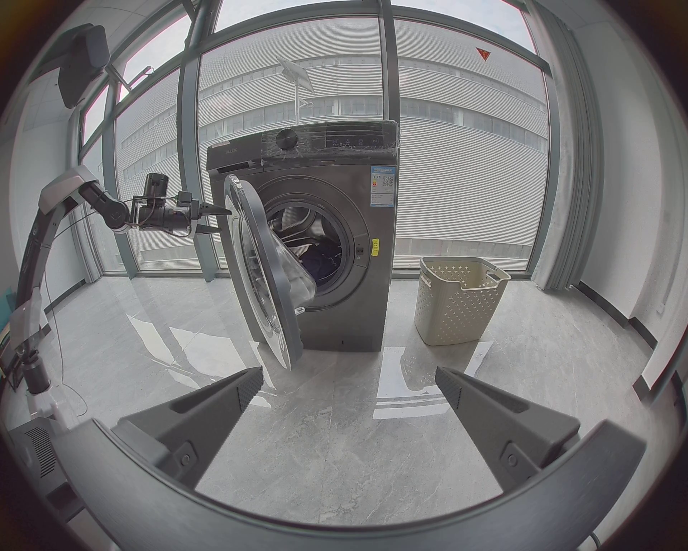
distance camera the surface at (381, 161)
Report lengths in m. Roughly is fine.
0.44 m
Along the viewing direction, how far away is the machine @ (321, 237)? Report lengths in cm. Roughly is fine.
59 cm
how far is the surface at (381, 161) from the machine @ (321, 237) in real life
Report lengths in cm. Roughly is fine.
29 cm
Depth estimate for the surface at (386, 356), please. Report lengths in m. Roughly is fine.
0.75 m
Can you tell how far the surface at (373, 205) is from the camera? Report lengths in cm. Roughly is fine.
49 cm
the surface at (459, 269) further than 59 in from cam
no
